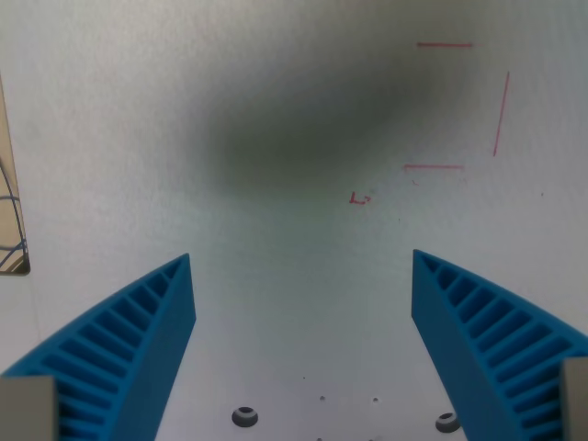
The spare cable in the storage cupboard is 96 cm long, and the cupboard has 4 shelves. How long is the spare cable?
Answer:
96 cm
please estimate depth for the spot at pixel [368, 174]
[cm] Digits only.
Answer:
31.4
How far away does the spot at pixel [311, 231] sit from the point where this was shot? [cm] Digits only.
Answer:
32.8
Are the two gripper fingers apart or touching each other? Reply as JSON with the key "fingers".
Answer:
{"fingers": "apart"}
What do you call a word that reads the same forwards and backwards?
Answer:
A palindrome
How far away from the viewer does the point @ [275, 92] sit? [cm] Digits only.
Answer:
29.4
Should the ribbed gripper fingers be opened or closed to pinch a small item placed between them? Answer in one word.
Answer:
Closed
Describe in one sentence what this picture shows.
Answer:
Two blue ribbed gripper fingers reach over a pale, mostly bare surface with a few red marks, and part of a tan object shows at the left edge.
